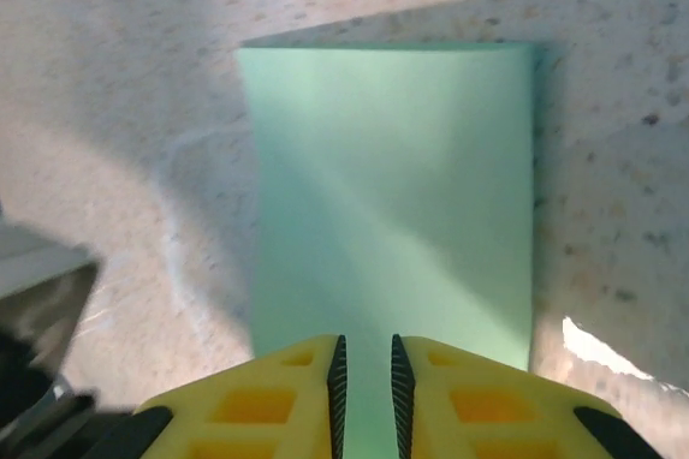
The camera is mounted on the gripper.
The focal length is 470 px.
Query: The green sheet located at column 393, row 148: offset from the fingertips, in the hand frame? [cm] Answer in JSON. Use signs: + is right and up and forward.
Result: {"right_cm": 0.6, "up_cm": 3.2, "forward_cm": 3.1}
